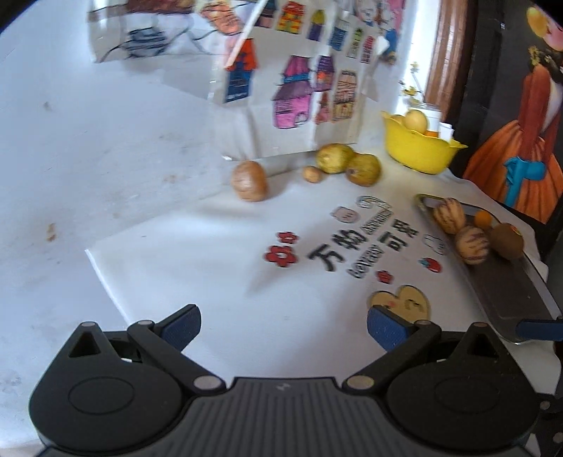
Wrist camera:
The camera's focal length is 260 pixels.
**To put the paper house drawings at the round brown fruit at [249, 180], which way in the frame must it move? Answer with up or down.**
Down

**Would getting the yellow bowl at [419, 151] to the paper house drawings involve moving it closer to the camera or farther from the camera?**
Closer

**So in this shot, is the yellow bowl at [419, 151] right or left of the round brown fruit at [249, 180]?**
Right

**Which side of the yellow bowl at [419, 151] is the paper house drawings on in the image, left or right?**
Left

**With the yellow bowl at [419, 151] as the destination, does the round brown fruit at [249, 180] travel closer to the camera or farther from the camera?**
Farther

**Can you confirm whether the round brown fruit at [249, 180] is narrower than 7 centimetres? Reply YES or NO.**
YES

